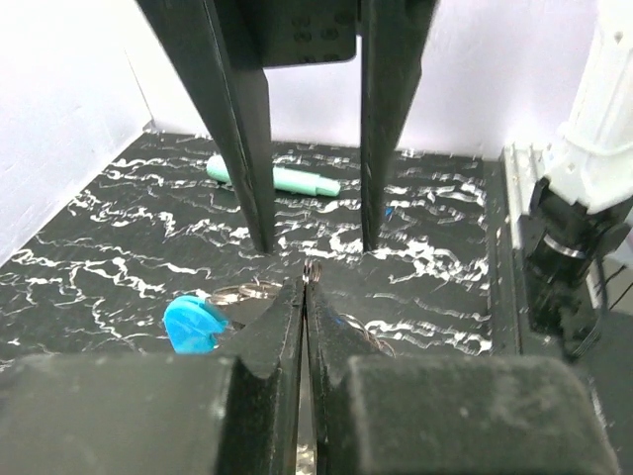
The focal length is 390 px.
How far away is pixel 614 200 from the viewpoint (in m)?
0.364

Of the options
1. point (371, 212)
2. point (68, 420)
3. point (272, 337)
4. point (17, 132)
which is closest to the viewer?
point (68, 420)

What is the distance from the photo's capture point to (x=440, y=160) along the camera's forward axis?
68.6 cm

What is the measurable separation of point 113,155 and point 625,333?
88.2 centimetres

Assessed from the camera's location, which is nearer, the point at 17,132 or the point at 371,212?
the point at 371,212

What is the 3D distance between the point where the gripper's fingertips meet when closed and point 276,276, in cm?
38.5

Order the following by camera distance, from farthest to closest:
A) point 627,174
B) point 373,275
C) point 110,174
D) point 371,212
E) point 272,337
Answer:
point 110,174 → point 373,275 → point 627,174 → point 371,212 → point 272,337

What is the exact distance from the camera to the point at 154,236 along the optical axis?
609mm

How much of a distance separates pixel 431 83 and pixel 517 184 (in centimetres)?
21.8

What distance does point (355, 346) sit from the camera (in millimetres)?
82

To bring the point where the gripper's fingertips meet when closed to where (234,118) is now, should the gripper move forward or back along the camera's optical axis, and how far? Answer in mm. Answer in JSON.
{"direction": "back", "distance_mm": 35}

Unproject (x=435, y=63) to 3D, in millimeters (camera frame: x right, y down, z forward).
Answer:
(204, -285, 620)

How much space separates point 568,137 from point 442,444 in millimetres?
410

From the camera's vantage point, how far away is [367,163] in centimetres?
11.9

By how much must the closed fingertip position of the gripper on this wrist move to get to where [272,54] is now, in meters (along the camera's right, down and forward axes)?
(-0.013, -0.091, 0.003)

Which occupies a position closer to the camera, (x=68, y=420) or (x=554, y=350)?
(x=68, y=420)

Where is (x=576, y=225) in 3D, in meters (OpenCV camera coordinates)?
(0.274, -0.016, 0.393)

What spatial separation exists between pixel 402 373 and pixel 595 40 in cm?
37.8

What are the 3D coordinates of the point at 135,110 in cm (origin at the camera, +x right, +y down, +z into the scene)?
(-37.5, -28.2, 83.3)

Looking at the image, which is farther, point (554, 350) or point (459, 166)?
point (459, 166)

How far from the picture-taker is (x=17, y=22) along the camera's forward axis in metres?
0.576

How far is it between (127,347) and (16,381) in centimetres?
49.7

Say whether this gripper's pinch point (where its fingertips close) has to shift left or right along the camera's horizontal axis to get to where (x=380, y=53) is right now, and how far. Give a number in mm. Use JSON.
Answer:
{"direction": "right", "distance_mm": 21}

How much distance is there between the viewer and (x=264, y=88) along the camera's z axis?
0.149 metres

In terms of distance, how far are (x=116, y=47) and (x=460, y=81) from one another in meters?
0.653

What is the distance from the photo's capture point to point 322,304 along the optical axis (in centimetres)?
11.3

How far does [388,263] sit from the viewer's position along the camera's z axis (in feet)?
1.741
